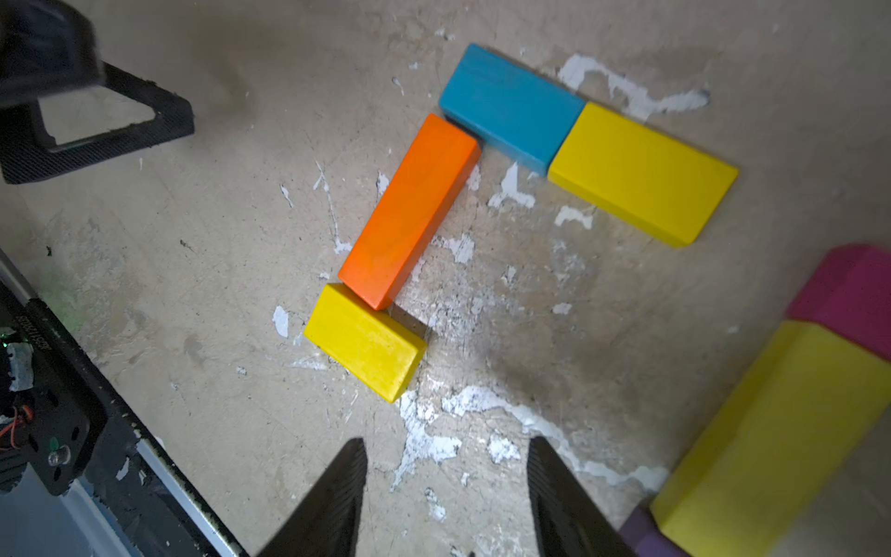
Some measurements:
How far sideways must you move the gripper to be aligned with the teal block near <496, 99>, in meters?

right: 0.023

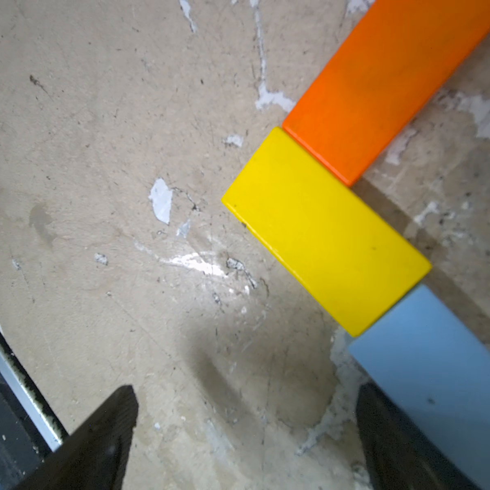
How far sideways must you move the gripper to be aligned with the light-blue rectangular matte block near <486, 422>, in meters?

right: 0.066

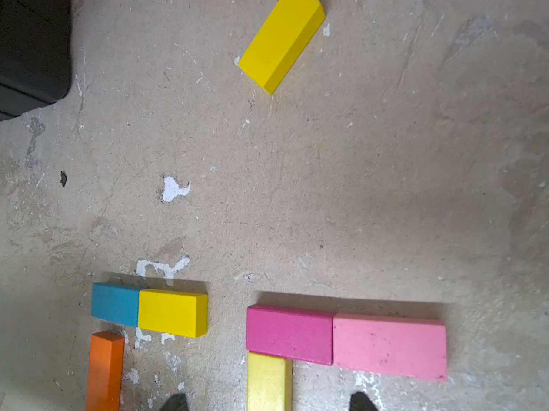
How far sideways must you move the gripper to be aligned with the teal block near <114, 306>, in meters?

left: 0.134

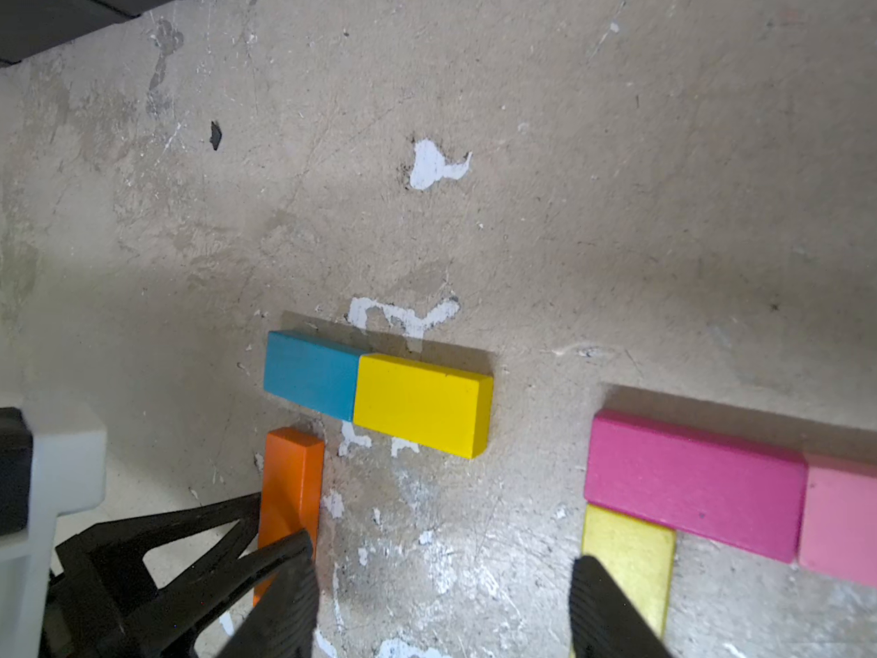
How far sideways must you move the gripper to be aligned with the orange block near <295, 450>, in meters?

left: 0.072

